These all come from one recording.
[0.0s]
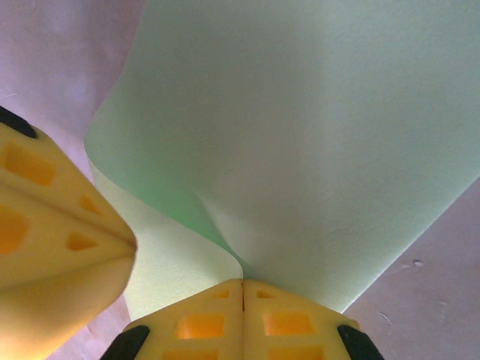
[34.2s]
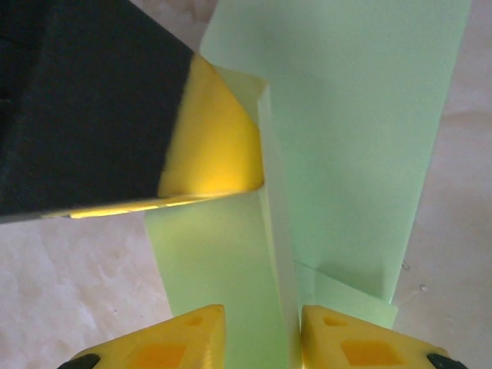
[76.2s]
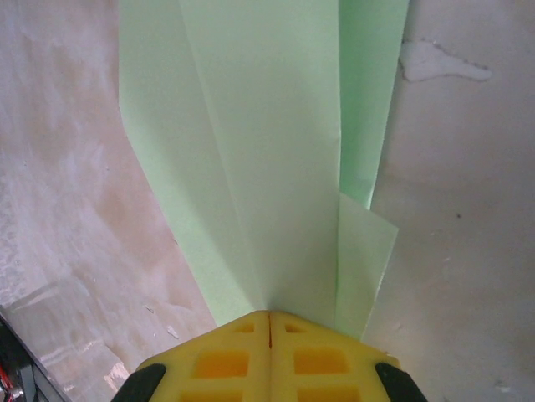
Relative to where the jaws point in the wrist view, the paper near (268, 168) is 4.5 centimeters up.
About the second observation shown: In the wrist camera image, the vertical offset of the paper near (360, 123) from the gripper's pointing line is 4.8 centimeters up.
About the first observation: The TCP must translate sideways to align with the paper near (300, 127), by 1.5 centimeters to the right.
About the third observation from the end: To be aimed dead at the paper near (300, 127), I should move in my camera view up.
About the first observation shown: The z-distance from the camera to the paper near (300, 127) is 7.6 centimeters.
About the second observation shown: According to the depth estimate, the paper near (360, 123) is 11.1 centimeters from the camera.
